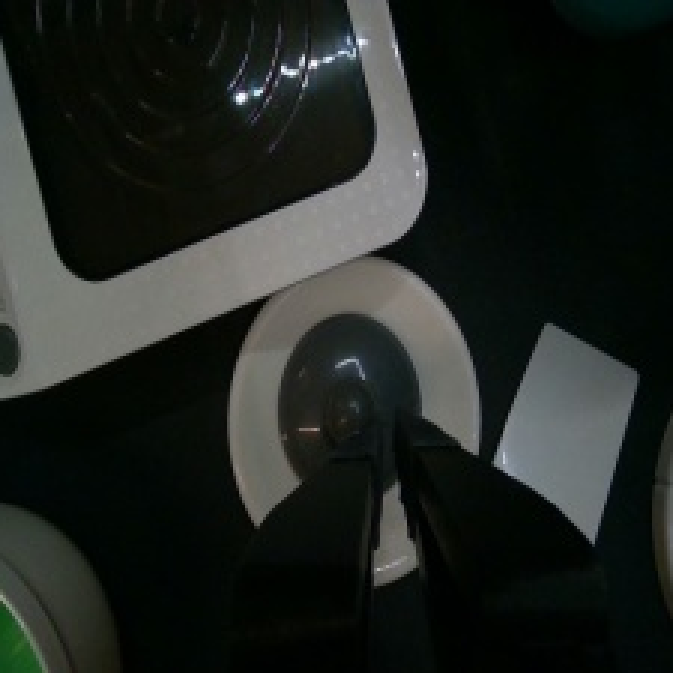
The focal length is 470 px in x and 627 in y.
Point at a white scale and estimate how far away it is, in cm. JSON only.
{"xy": [192, 133], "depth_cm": 16.2}
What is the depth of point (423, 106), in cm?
19.6
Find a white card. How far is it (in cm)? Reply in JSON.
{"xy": [569, 435], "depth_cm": 19.4}
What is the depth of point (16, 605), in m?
0.140
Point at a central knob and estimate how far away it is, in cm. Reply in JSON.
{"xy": [351, 411], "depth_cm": 17.5}
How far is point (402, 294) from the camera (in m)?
0.183
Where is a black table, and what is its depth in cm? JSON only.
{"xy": [163, 417], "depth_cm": 18.7}
